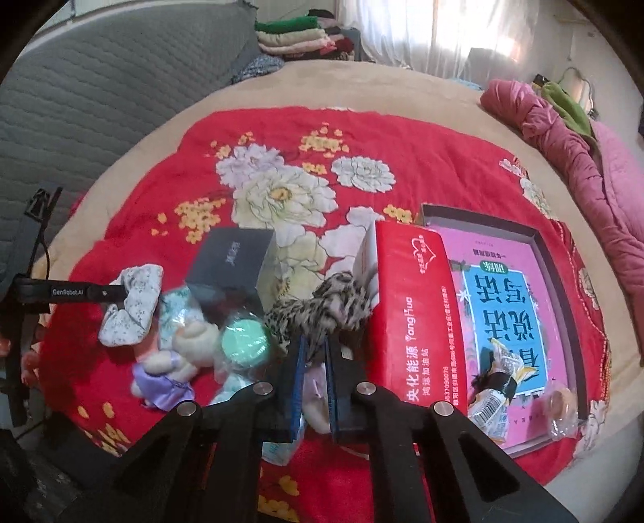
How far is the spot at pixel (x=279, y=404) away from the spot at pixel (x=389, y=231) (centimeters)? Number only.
16.3
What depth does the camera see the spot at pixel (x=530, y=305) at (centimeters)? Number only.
24.1
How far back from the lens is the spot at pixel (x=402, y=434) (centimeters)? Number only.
5.2
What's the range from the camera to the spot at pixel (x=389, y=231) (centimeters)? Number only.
19.7
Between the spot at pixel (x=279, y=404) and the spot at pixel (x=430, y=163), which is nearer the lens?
spot at pixel (x=279, y=404)
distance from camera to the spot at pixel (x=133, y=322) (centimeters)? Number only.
19.3
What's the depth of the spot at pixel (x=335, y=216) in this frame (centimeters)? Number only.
32.9
